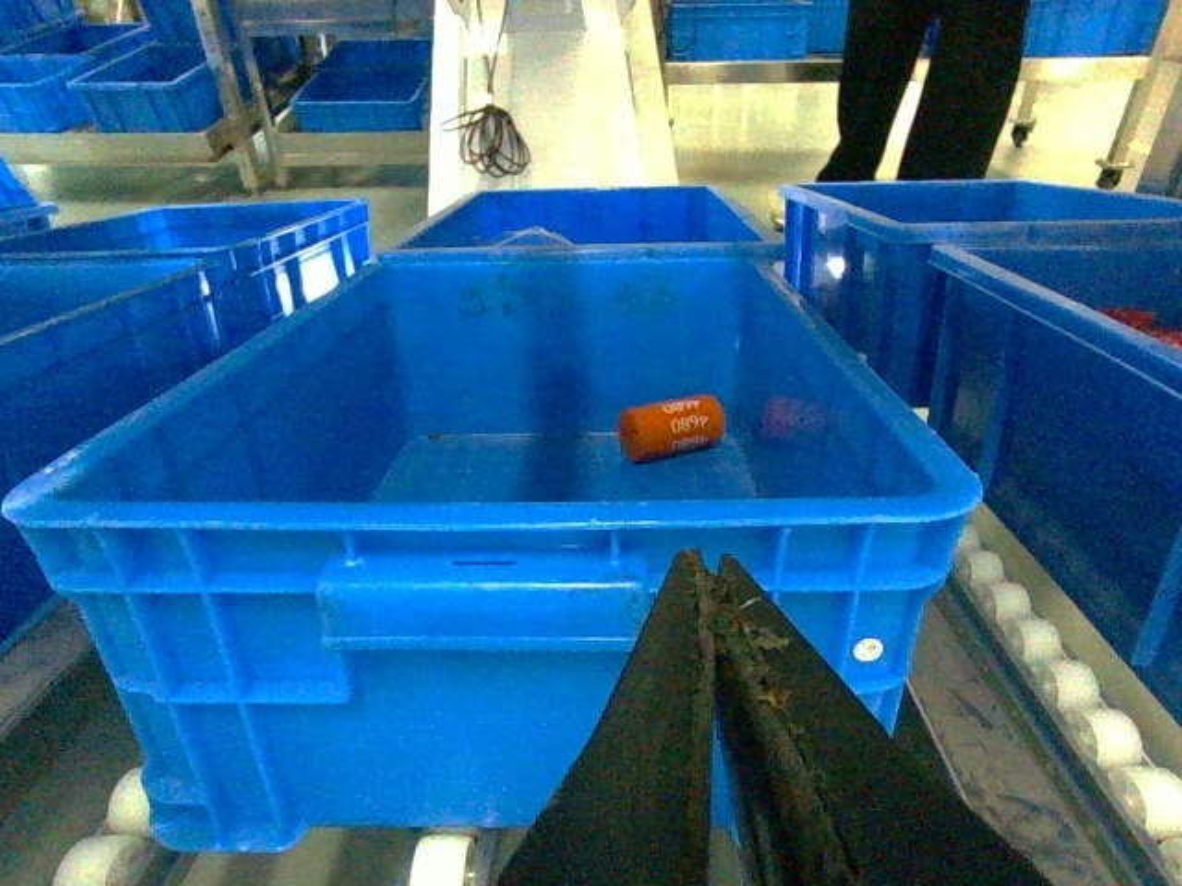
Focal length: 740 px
the orange cap located at [667, 429] span across (centimetres): 4.4
the orange cap located at [667, 429] overall length (centimetres): 8.9
camera depth of the orange cap located at [667, 429] (centimetres): 60.0
